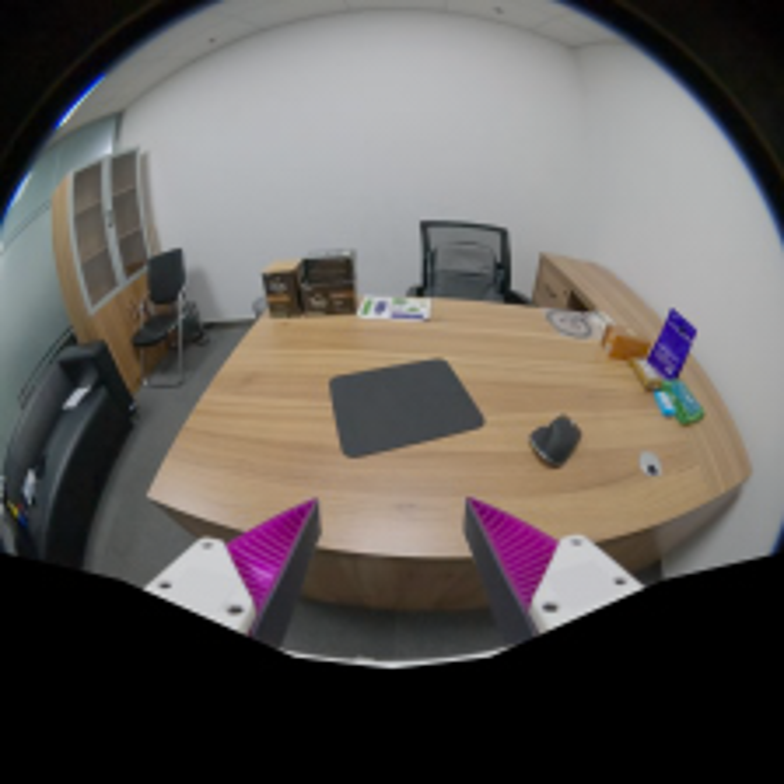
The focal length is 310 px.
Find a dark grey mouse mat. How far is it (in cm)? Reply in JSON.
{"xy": [407, 404], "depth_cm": 57.1}
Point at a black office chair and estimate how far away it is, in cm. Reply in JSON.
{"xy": [463, 260], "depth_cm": 118.7}
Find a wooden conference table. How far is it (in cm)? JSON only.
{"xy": [281, 439], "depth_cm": 50.8}
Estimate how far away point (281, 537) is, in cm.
11.6
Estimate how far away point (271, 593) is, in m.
0.08
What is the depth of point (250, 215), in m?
1.70
